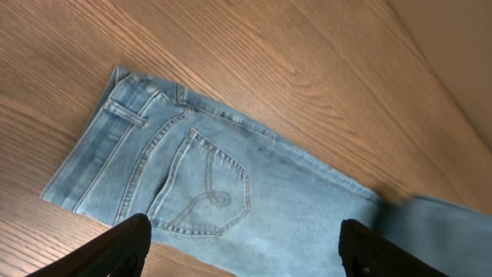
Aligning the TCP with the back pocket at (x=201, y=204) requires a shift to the left.
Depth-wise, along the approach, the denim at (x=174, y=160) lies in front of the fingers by 21.7 centimeters.
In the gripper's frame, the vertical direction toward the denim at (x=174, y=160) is down.
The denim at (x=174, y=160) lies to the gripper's left.
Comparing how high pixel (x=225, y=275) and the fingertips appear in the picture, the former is lower.
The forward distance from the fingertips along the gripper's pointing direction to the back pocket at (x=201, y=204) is 21.1 centimeters.
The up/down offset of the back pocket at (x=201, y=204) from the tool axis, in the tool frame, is 17.0 centimeters down.
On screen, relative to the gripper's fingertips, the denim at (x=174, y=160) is higher.
